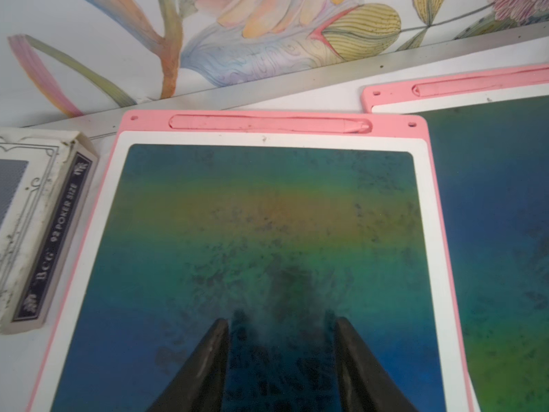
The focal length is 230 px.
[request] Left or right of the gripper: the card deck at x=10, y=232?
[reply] Left.
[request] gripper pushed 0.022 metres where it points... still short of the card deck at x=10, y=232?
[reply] Yes.
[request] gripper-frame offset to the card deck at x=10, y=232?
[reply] Left by 0.135 metres; up by 0.024 metres; forward by 0.033 metres.
